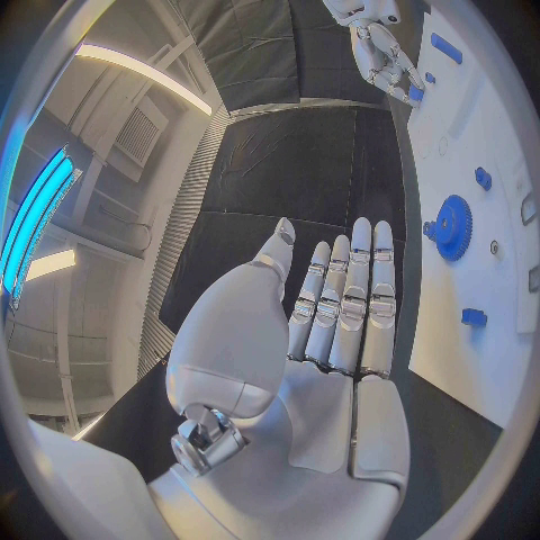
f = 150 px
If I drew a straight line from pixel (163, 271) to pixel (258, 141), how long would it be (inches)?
Around 44.8 in.

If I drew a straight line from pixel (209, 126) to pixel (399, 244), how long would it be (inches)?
Around 73.7 in.

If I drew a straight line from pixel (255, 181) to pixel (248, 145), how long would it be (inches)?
Around 12.6 in.

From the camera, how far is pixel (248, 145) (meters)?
Looks like 0.968 m.

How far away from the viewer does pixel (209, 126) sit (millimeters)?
I'd say 1288 mm.

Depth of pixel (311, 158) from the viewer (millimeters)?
Around 771 mm.

